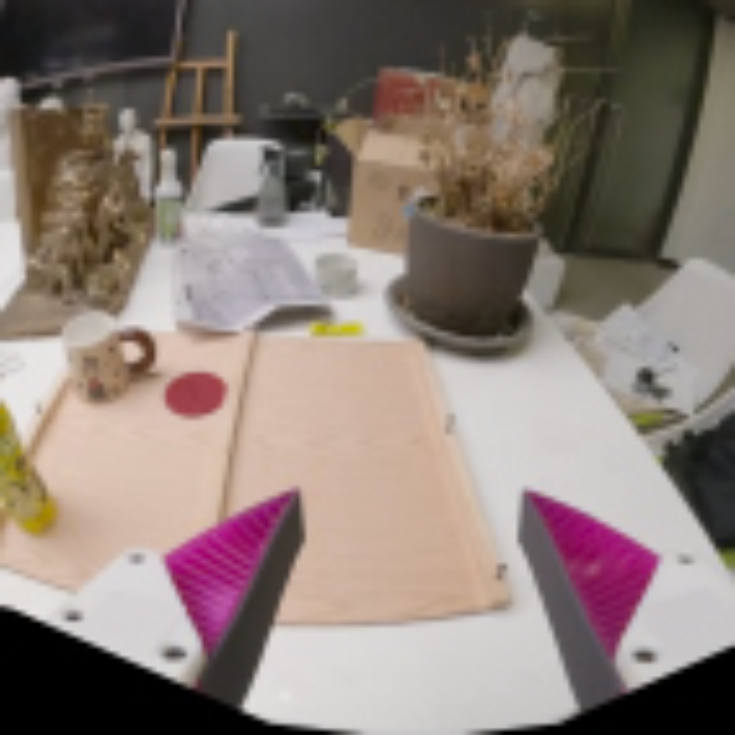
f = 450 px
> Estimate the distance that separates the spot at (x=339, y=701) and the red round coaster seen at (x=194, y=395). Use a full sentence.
From the spot at (x=339, y=701) to the red round coaster seen at (x=194, y=395) it is 16.8 inches.
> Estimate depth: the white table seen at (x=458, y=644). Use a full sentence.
The distance between the camera and the white table seen at (x=458, y=644) comes out to 13.9 inches.
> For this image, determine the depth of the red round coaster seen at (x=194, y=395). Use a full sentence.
Along the camera's viewing axis, the red round coaster seen at (x=194, y=395) is 23.2 inches out.
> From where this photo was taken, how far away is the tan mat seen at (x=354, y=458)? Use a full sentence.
The distance between the camera and the tan mat seen at (x=354, y=458) comes out to 21.1 inches.
